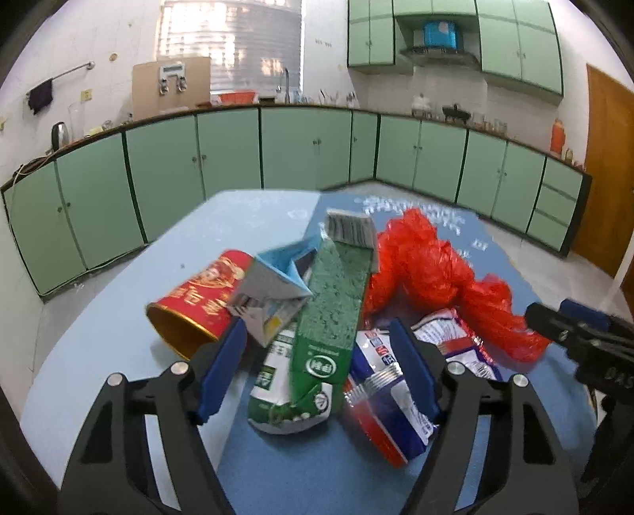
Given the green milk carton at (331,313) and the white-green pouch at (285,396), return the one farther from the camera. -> green milk carton
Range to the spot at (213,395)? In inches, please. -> 2.6
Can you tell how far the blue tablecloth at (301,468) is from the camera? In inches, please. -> 3.9
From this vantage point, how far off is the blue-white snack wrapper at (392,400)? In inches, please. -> 4.2
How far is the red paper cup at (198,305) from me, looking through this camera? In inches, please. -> 5.3
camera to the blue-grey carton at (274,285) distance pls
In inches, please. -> 5.1
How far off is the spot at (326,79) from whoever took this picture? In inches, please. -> 83.2
